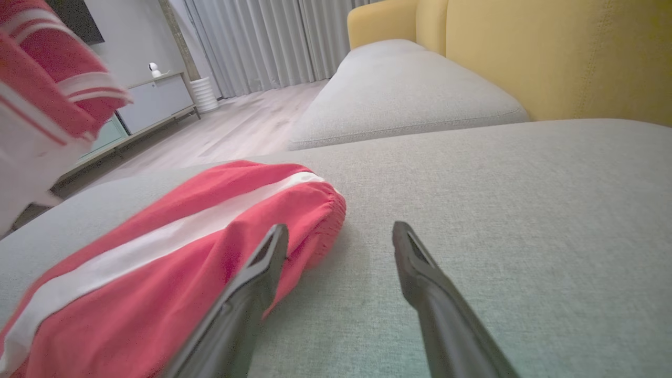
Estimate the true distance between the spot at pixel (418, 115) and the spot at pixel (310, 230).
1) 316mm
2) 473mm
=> 2) 473mm
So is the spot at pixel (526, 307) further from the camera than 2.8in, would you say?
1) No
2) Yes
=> 2) Yes
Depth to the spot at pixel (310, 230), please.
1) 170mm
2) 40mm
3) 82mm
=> 1) 170mm
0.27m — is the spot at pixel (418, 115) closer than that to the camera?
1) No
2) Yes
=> 1) No
